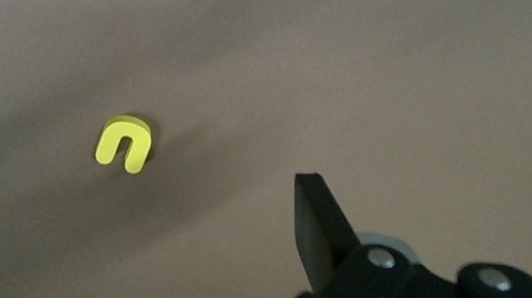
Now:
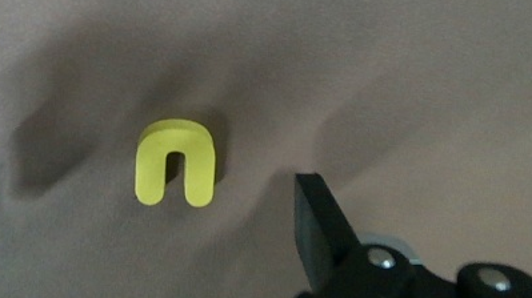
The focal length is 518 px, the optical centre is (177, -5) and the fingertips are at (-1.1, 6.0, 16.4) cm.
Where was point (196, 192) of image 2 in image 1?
[133, 164]
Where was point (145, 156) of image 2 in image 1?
[108, 134]
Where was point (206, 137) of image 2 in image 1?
[147, 132]
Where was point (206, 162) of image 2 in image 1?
[143, 146]
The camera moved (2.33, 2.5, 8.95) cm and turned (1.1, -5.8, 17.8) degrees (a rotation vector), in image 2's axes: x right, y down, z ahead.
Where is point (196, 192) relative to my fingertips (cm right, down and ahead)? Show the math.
In image 1: (133, 164)
Lens distortion: small
Corrected for the turn = (133, 164) rotated by (-1.1, 5.8, -17.8) degrees = (240, 173)
Disparity in x = 240 - 196 = 44 px
Pixels from centre = 240 - 177 = 63 px
Depth = (focal length · move right - pixels from centre · move ahead) / disparity = (518 · 2.33 - 63 · 8.95) / 44 = (1206.94 - 563.85) / 44 = 643.09 / 44 = 14.6 cm
Right of the camera = (x - centre x) · depth / focal length = (196 - 177) · 14.6 / 518 = 0.5 cm
Down from the camera = (y - centre y) · depth / focal length = (192 - (-5)) · 14.6 / 518 = 5.6 cm
Offset = (right, down, depth) - fingertips = (0.5, 5.6, 14.6) - (-1.1, 6.0, 16.4) = (1.6, -0.4, -1.8) cm
Between the fingers? yes
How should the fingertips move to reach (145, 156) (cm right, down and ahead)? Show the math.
In image 1: (108, 134)
Lens distortion: small
Corrected for the turn = (108, 134) rotated by (-1.1, 5.8, -17.8) degrees = (207, 150)
Disparity in x = 207 - 145 = 62 px
Pixels from centre = 207 - 177 = 30 px
Depth = (focal length · move right - pixels from centre · move ahead) / disparity = (518 · 2.33 - 30 · 8.95) / 62 = (1206.94 - 268.5) / 62 = 938.44 / 62 = 15.1 cm
Right of the camera = (x - centre x) · depth / focal length = (145 - 177) · 15.1 / 518 = -0.9 cm
Down from the camera = (y - centre y) · depth / focal length = (156 - (-5)) · 15.1 / 518 = 4.7 cm
Offset = (right, down, depth) - fingertips = (-0.9, 4.7, 15.1) - (-1.1, 6.0, 16.4) = (0.2, -1.3, -1.3) cm
Between the fingers? maybe
